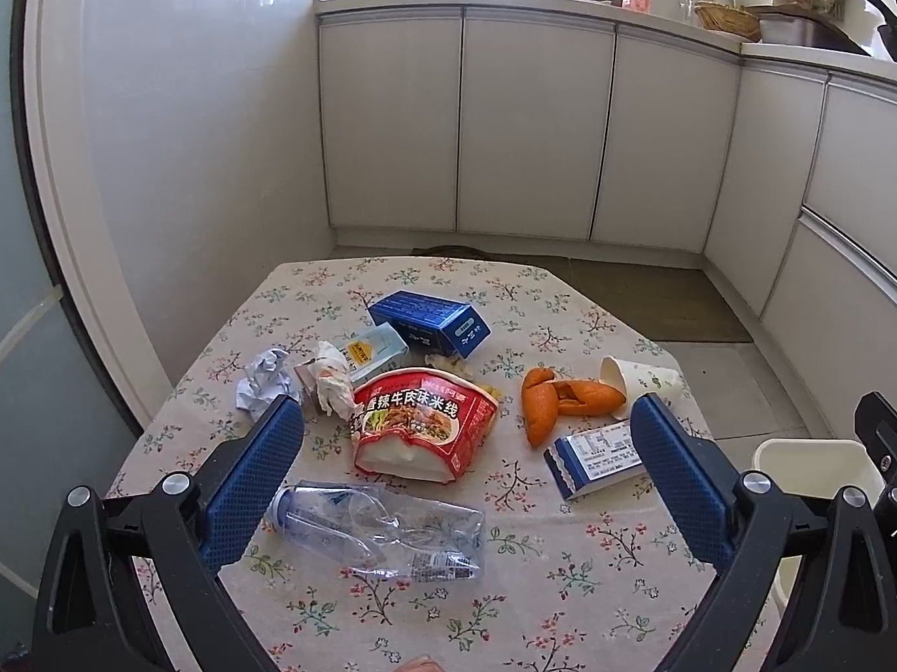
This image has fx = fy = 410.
1. Starting at the middle of the photo, does the path to the paper cup head towards or away from the left border? Return JSON.
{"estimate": "away from"}
2. If the crushed plastic bottle at x=379, y=531 slid steadily rightward across the picture while the paper cup stayed put, would their side-to-side gap shrink at first? Return JSON.
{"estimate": "yes"}
